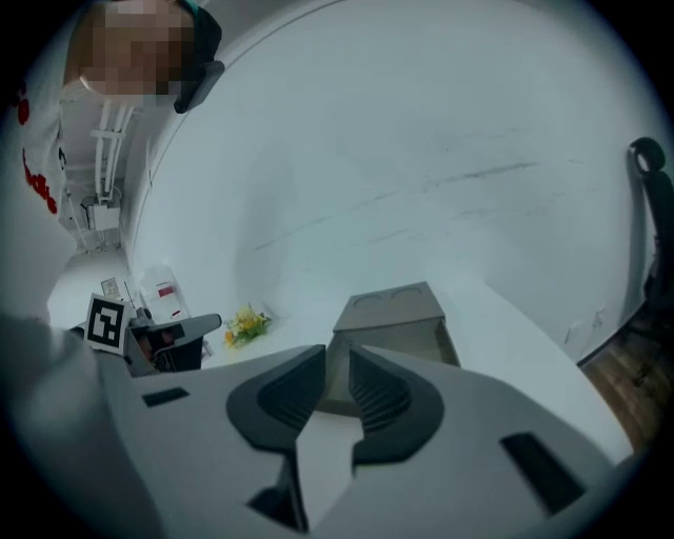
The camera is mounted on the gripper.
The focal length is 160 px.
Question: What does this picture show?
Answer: A fisheye view past a gripper's dark jaws shows an open cardboard-like box on a white surface, with another device carrying a square black-and-white marker off to the left.

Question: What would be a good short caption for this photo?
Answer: Gripper facing an open box

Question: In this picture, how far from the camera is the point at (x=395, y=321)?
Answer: About 30.6 centimetres

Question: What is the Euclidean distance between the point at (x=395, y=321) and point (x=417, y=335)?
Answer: About 5.5 centimetres

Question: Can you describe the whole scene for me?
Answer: A wide, round-edged view looks out over a gripper with two dark ribbed fingers, with an open greyish-brown box just beyond them on a white surface. To the left are a bunch of yellow flowers, a device with a black-and-white square marker, and a white item with red on it. A large pale wall with dark scuff marks fills the background, a pixelated patch hides part of the upper left, and some wooden floor shows at the right.

